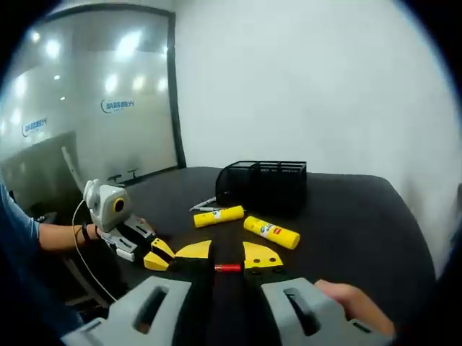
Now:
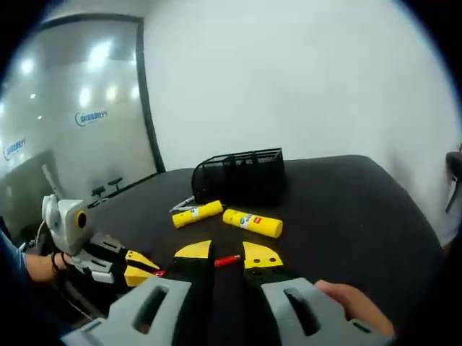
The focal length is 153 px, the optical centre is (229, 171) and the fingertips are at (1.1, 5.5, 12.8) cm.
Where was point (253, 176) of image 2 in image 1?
[277, 186]
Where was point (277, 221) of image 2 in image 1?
[295, 234]
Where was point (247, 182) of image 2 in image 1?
[270, 191]
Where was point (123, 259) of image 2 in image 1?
[149, 244]
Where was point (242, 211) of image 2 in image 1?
[263, 220]
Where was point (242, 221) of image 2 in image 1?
[262, 230]
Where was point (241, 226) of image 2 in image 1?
[261, 235]
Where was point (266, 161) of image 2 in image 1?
[290, 173]
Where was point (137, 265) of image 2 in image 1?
[158, 253]
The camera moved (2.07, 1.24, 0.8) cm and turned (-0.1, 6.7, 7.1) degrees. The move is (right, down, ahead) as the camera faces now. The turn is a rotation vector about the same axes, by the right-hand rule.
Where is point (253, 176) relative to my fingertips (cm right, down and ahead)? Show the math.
Match in image 1: (277, 186)
Lens distortion: small
Without the rotation = (277, 186) rotated by (0.1, -6.7, -7.1) degrees = (259, 181)
Disparity in x = 259 - 253 = 6 px, too small to triangulate
Depth by eye ≈ 37.7 cm
Right of the camera ≈ 6.0 cm
Down from the camera ≈ 1.1 cm
From the fingertips = (right, down, depth) - fingertips = (6.0, 1.1, 37.7) - (1.1, 5.5, 12.8) = (4.9, -4.4, 24.9) cm
Between the fingers? no
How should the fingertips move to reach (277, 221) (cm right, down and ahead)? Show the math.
Match in image 1: (295, 234)
Lens distortion: too large to triangulate
Depth by eye ≈ 21.6 cm
Right of the camera ≈ 7.3 cm
Down from the camera ≈ 7.6 cm
From the fingertips = (right, down, depth) - fingertips = (7.3, 7.6, 21.6) - (1.1, 5.5, 12.8) = (6.2, 2.1, 8.8) cm
Between the fingers? no
